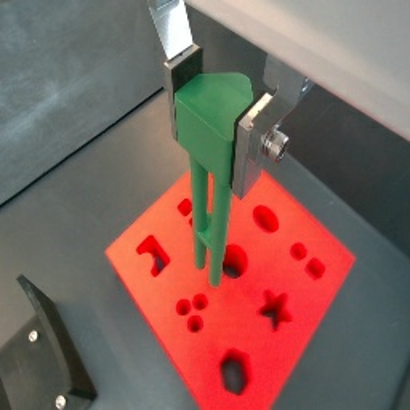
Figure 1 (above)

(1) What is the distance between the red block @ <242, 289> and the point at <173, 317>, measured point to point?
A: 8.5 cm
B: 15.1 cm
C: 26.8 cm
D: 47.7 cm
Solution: A
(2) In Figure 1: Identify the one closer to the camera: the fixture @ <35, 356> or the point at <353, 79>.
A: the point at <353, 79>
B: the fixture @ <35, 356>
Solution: A
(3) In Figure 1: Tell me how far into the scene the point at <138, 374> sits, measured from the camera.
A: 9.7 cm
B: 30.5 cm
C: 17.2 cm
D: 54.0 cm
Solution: B
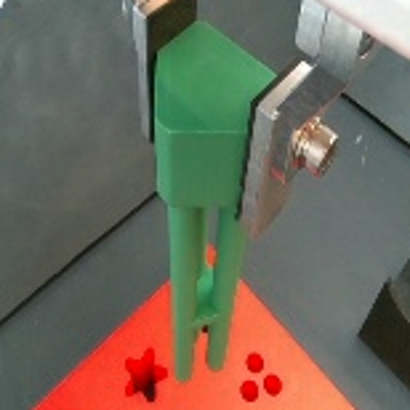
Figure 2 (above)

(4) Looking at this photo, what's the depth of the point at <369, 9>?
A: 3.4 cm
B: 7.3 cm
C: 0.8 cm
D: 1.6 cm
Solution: B
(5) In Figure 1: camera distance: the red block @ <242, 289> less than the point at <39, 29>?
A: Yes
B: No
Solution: A
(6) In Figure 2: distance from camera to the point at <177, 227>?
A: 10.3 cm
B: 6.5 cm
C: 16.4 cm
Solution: C
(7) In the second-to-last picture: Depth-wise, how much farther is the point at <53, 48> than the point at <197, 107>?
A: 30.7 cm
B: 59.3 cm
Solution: A
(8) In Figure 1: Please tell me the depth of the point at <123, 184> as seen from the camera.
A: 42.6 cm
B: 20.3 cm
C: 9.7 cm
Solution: A
